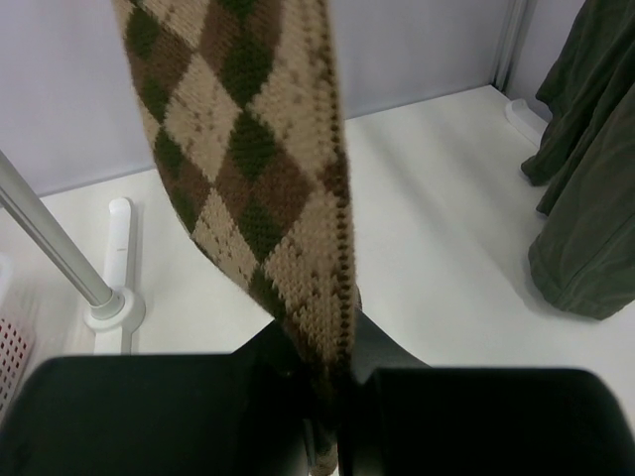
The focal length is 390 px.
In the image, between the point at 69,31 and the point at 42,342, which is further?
the point at 69,31

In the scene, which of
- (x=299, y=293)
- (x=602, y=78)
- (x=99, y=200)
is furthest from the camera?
(x=99, y=200)

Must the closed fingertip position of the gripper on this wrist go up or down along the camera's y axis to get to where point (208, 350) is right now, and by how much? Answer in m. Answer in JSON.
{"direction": "down", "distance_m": 0.099}

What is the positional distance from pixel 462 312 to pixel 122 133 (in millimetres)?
556

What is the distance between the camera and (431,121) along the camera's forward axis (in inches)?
25.62

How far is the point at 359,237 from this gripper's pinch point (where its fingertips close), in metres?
0.348

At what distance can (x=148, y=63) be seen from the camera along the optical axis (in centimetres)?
8.4

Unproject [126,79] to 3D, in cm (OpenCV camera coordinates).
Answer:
(-28.1, -22.7, 54.9)

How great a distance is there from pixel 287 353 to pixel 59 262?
35.5cm

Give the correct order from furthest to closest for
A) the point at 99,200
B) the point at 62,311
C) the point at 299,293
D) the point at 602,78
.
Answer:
1. the point at 99,200
2. the point at 62,311
3. the point at 602,78
4. the point at 299,293

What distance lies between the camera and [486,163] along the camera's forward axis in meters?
0.568

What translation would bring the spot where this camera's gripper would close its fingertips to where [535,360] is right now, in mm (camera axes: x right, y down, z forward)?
(205, 99, 222)

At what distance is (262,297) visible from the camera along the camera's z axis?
79 mm

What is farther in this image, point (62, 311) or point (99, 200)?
point (99, 200)

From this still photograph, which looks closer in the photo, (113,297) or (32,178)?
(113,297)

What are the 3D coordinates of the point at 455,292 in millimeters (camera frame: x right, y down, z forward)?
(148, 59, 430)

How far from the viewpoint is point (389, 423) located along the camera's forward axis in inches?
1.20

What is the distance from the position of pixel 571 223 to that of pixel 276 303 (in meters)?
0.373

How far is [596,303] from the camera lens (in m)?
0.365

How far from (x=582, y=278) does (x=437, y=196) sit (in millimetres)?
216

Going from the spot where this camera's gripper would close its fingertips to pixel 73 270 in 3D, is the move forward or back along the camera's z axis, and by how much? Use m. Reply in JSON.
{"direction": "forward", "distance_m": 0.213}

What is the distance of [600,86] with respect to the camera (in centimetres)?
39.4

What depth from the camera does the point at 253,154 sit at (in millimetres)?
67

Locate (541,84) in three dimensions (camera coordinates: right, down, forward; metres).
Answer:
(0.374, -0.263, 0.656)

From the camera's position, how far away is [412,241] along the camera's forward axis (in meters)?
0.482

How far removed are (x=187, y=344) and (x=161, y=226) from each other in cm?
19.6

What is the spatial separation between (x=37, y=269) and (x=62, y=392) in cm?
59.0
